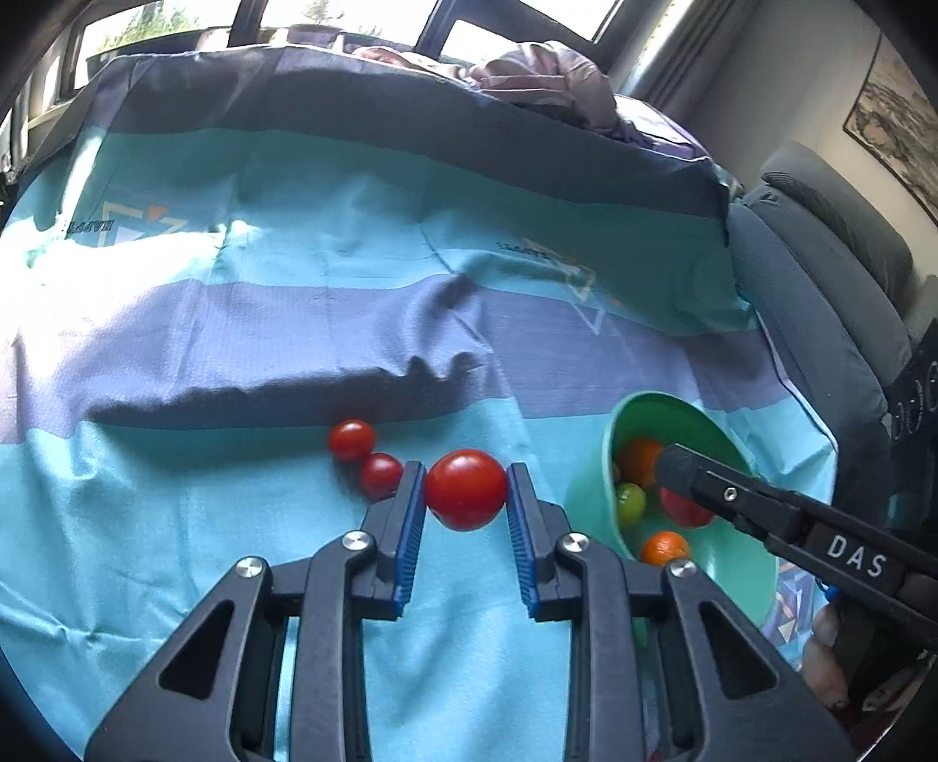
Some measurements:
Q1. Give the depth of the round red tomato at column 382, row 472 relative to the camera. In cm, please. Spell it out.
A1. twenty centimetres

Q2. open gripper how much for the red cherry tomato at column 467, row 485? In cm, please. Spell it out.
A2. three centimetres

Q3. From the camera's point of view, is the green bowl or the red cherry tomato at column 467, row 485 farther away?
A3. the green bowl

